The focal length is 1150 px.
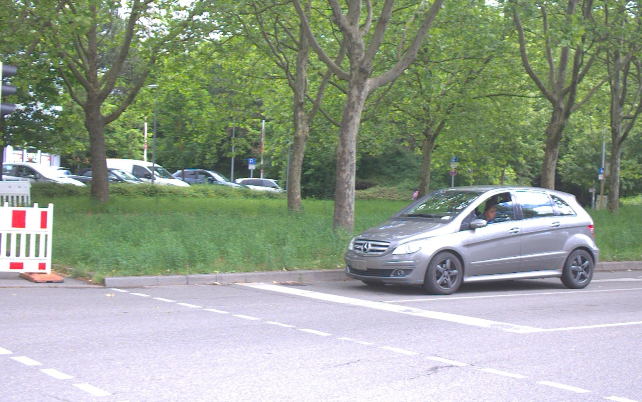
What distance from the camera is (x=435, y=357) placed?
408 inches

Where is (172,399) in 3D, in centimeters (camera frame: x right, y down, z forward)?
(-102, 141, 801)

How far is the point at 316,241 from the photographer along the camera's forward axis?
19692 mm

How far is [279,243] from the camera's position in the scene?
20036mm

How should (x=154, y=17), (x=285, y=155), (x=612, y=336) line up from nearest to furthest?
(x=612, y=336)
(x=154, y=17)
(x=285, y=155)

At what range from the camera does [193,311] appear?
13.7 metres

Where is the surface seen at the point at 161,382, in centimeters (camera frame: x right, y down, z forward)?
(-119, 139, 864)

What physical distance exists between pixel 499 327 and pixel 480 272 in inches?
154

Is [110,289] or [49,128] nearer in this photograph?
[110,289]

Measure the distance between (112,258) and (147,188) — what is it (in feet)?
87.7

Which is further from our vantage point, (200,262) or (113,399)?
(200,262)

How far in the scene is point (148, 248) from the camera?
63.7 feet

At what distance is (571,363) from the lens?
1033cm

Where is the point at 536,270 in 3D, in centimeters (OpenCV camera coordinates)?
(331, 111, 1740)

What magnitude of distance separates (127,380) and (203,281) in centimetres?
810

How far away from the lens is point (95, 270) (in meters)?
17.1

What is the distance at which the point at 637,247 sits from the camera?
2353 cm

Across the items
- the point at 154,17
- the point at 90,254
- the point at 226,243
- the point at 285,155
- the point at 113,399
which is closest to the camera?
the point at 113,399

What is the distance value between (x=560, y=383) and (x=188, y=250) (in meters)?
8.86

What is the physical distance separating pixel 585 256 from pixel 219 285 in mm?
5717

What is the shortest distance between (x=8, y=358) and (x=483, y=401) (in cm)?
400

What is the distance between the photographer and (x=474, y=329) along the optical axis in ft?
41.3

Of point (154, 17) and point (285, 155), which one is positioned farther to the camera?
point (285, 155)
